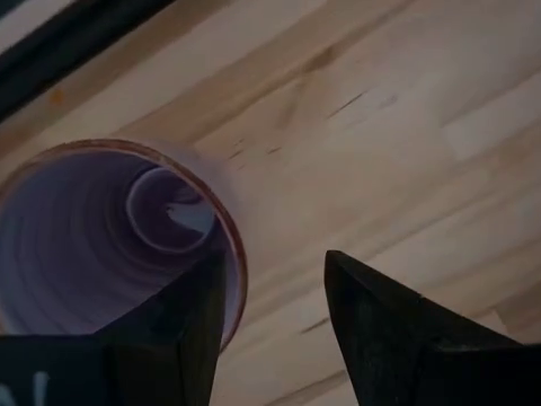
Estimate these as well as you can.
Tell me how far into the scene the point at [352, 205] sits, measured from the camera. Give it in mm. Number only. 212
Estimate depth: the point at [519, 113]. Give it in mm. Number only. 206
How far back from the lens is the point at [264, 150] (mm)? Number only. 202
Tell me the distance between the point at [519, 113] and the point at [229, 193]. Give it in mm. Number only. 164
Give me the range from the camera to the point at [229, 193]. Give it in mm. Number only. 207
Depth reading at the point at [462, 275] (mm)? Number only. 226
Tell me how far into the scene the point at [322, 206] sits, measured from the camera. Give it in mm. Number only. 212
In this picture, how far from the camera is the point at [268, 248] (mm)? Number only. 215
